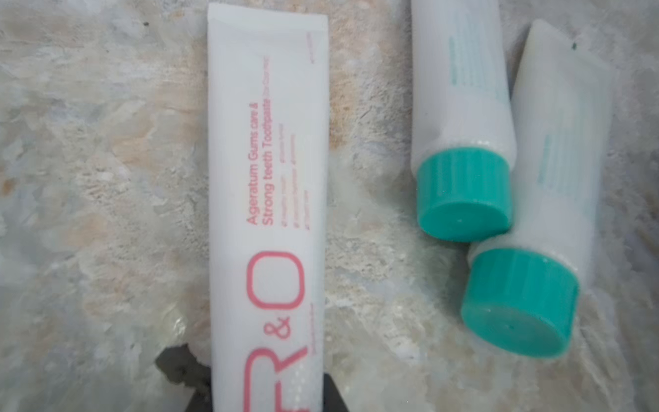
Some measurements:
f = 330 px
Q1. distance from the surface at (281,207) to the red-capped tube at (266,206)?
A1. About 0.4 cm apart.

Q2. From the surface at (506,228), how far is the surface at (557,352)?
A2. Roughly 3.6 cm in a straight line.

Q3. Let me know the depth of the red-capped tube at (266,206).
A3. About 8.6 cm from the camera.

Q4. Can you tell how far the surface at (26,142) is from the camera?
A4. About 9.3 cm from the camera.

Q5. Is the distance from the camera to the surface at (557,352) smaller than the distance from the camera to the surface at (281,207)? Answer yes or no.
A5. no

